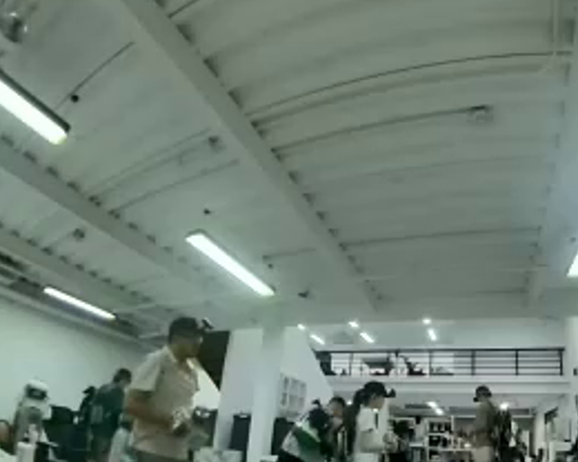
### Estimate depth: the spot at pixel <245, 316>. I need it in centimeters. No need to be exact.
482

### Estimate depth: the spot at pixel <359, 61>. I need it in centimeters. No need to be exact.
181

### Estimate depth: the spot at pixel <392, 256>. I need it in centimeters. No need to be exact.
327

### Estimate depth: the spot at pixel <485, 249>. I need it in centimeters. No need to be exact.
284

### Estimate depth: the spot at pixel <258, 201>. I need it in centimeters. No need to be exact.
295

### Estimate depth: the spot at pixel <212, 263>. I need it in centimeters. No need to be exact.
399

